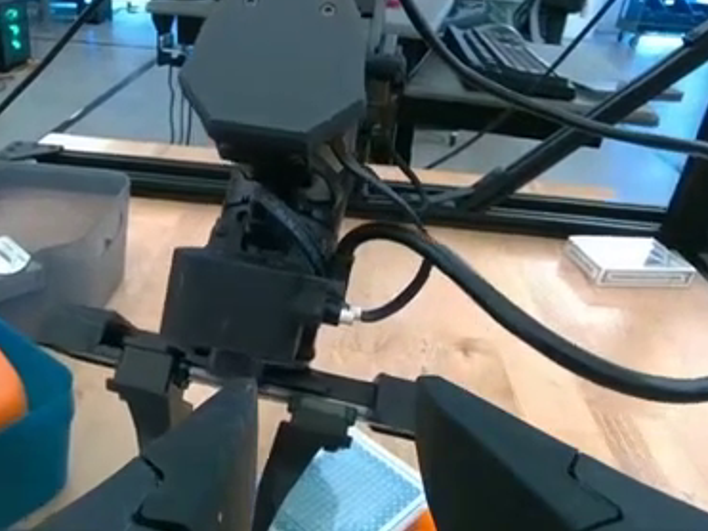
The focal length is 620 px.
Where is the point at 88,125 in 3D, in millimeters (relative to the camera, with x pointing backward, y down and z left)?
(-3331, -790, 1490)

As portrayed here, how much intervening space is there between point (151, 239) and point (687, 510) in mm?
548

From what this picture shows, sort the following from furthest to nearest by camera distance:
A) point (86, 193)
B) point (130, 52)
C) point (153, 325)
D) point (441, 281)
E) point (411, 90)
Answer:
point (130, 52)
point (411, 90)
point (441, 281)
point (86, 193)
point (153, 325)

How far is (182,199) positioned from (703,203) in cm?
52.5

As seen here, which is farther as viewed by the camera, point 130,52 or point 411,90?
point 130,52

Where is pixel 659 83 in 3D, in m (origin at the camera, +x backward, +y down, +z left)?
(-0.612, -0.167, -0.277)

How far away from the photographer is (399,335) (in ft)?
1.57

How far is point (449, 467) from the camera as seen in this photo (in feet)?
0.29

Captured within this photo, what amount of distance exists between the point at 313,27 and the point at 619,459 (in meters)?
0.31

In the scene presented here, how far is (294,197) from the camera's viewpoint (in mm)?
242

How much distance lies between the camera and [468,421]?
87mm

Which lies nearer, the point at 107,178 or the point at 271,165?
the point at 271,165

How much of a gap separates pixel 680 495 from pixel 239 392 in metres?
0.35

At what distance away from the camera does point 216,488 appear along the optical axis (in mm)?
67

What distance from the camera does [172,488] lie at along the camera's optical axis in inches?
2.50

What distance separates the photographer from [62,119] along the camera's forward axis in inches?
134.19

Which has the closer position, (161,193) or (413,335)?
(413,335)

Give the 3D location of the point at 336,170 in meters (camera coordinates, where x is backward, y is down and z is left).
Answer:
(-0.240, -0.036, 0.007)

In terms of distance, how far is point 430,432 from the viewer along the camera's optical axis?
0.319 feet

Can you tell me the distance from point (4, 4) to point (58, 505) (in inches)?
190.93

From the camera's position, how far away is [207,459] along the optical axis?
71 millimetres

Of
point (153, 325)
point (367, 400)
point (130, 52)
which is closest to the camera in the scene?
point (367, 400)

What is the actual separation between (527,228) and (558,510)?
63.0cm
